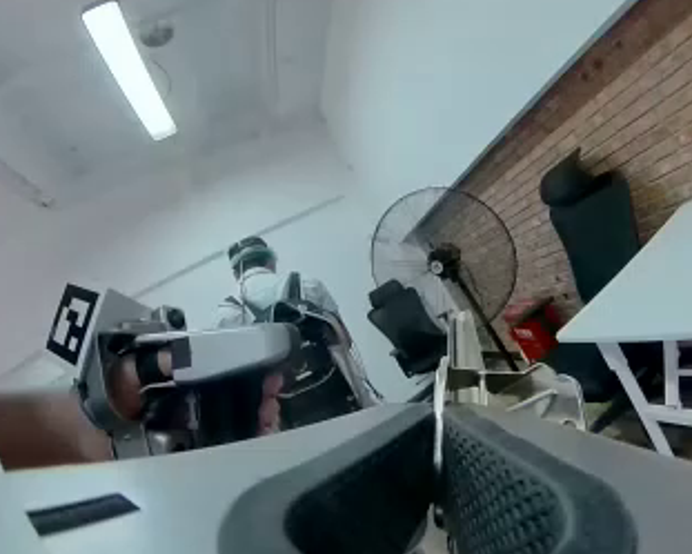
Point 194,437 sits 0.247 m from the camera.
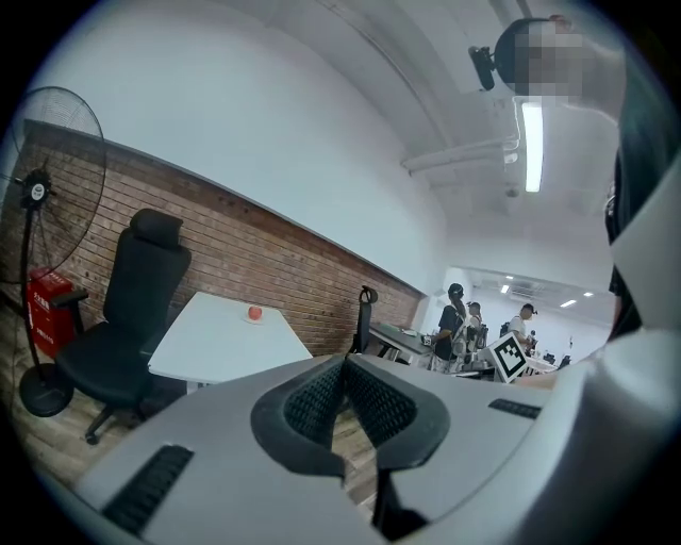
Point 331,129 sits 1.115 m from the camera.
